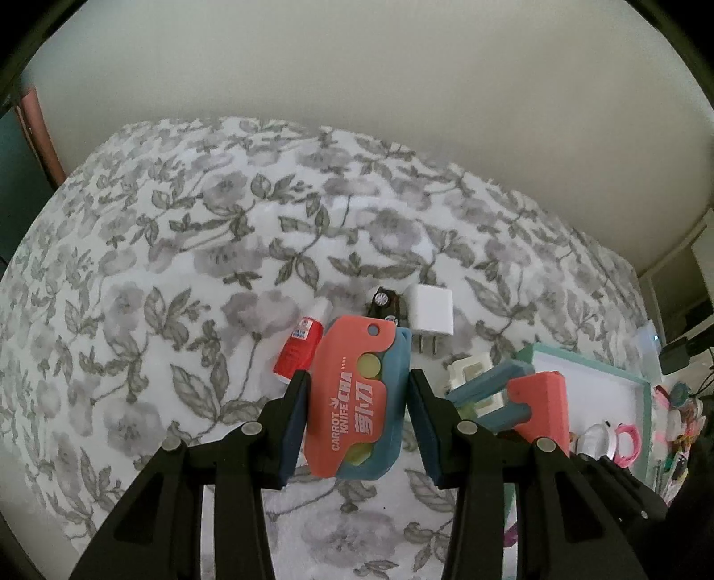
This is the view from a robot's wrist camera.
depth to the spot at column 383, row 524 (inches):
6
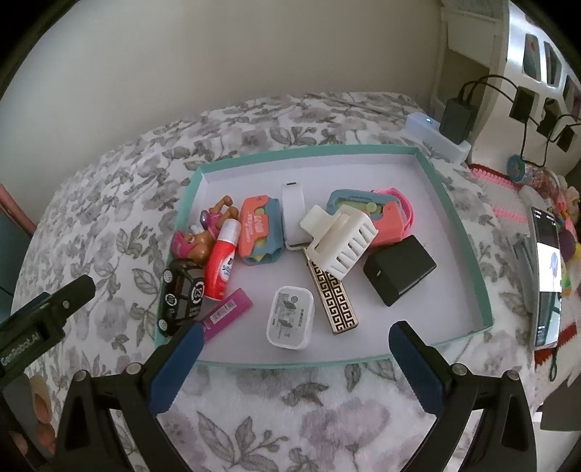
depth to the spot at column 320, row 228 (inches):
7
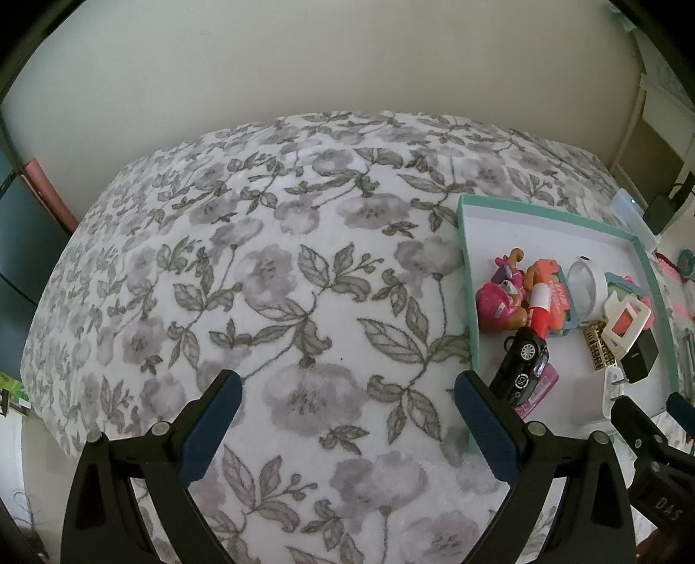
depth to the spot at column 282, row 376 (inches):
8
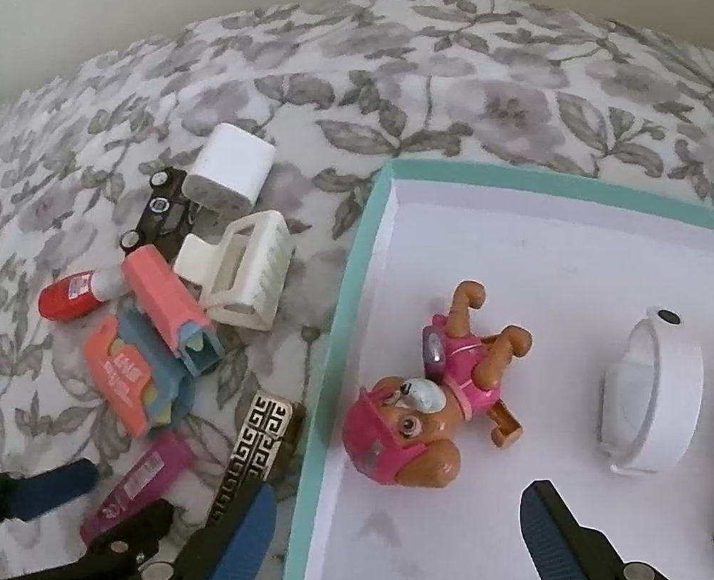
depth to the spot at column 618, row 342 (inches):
7
